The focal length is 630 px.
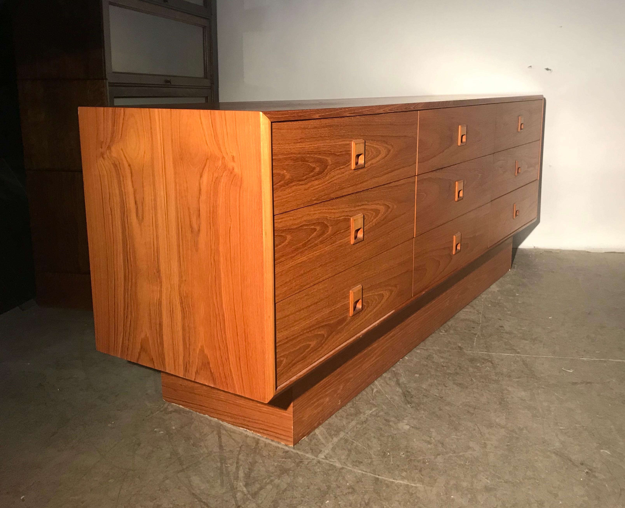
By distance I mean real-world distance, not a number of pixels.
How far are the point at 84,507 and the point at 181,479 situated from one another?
0.18 meters

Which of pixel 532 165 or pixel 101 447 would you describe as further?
pixel 532 165

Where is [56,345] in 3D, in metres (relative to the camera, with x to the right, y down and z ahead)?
(-0.77, 0.28, 1.89)

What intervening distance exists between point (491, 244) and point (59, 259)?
1.54 metres

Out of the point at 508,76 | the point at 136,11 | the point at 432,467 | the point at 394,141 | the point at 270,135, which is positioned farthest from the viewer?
the point at 508,76

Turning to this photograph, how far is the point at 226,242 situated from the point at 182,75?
186 centimetres

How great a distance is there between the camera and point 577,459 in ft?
4.26

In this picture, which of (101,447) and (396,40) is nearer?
(101,447)

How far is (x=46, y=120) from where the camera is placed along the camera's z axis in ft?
6.79

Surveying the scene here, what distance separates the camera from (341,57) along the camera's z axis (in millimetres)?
2996

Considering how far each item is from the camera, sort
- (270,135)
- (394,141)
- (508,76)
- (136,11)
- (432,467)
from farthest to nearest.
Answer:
(508,76) > (136,11) > (394,141) > (432,467) > (270,135)

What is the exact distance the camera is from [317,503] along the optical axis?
1.17 metres

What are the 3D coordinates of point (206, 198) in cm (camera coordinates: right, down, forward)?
(-20, -10, 117)

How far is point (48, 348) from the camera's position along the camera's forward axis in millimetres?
1869

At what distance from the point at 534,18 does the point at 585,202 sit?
2.81ft

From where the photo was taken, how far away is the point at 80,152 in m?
2.03

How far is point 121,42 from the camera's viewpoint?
7.46ft

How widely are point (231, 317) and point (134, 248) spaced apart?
274 mm

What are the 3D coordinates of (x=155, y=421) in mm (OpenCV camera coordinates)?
(-365, 389, 1452)

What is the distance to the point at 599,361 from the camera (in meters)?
1.78

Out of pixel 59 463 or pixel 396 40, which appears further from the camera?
pixel 396 40

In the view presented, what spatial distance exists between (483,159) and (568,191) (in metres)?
1.01

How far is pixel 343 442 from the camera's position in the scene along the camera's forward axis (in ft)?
4.50
